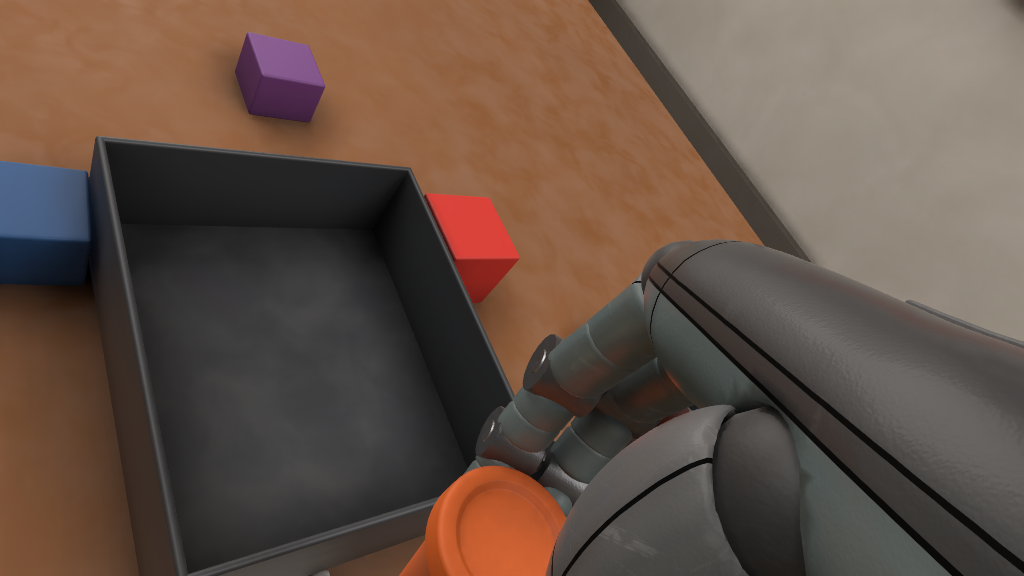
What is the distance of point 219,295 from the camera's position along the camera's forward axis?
0.382 metres

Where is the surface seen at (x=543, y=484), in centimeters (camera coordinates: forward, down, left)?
(20.2, 6.2, -1.0)

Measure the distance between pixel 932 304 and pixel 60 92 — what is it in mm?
2517

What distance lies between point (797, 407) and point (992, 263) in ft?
8.263

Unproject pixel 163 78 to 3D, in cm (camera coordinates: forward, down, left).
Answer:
(46.7, -15.4, 25.6)

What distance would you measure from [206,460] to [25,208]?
0.500 ft

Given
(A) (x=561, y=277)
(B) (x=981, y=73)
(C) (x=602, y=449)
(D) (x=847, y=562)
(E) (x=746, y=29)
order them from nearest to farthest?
(D) (x=847, y=562) < (C) (x=602, y=449) < (A) (x=561, y=277) < (B) (x=981, y=73) < (E) (x=746, y=29)

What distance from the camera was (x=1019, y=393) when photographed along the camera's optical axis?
0.212 ft

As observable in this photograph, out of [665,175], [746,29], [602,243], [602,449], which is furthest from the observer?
[746,29]

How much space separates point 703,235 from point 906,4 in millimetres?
2057

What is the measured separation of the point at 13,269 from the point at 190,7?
1.016ft

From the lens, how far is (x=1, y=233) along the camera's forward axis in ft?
0.981

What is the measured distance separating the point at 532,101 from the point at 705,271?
0.683m

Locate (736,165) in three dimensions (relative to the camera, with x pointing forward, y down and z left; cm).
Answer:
(269.7, -52.0, -95.2)

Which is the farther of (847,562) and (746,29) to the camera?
(746,29)

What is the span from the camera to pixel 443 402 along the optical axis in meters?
0.421

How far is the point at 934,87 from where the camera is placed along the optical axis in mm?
2179

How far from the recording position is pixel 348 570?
33.3 centimetres

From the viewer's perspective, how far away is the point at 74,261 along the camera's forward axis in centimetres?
32.7

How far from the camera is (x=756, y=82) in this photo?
265.6 centimetres

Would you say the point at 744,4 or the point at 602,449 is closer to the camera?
the point at 602,449

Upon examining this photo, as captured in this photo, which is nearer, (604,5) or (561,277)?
(561,277)

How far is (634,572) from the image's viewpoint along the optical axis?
87 mm
